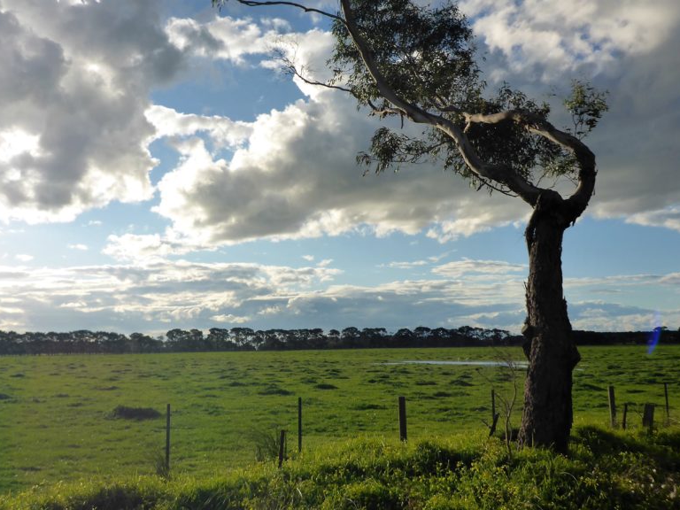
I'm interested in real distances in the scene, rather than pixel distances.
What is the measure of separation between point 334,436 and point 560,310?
17.1 m

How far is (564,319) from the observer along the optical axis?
13890 millimetres

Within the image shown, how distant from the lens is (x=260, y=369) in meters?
71.7

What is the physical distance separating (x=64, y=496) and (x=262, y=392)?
3610 centimetres

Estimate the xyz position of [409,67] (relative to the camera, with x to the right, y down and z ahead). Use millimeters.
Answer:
(2523, -6824, 21115)

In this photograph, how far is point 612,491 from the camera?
1063cm

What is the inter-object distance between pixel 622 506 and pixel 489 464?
260 cm

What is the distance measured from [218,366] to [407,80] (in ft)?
211

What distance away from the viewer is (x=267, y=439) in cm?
1615

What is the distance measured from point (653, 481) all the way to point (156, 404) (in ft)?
114

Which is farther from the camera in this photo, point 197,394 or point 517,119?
point 197,394

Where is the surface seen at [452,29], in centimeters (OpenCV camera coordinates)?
(410, -821, 2116)

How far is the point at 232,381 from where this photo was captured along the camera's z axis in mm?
55249

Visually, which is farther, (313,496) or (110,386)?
(110,386)

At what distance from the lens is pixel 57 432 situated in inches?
1199

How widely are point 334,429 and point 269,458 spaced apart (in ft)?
51.5

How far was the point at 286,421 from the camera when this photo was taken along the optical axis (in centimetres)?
3267

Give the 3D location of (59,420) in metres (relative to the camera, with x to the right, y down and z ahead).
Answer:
(-16.81, 9.90, 34.11)

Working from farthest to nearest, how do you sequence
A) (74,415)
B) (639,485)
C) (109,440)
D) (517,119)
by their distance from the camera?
(74,415)
(109,440)
(517,119)
(639,485)

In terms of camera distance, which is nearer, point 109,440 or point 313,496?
point 313,496

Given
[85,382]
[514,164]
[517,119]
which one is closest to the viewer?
[517,119]

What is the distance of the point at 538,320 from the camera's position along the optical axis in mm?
13880

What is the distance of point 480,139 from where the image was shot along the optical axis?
20861 mm
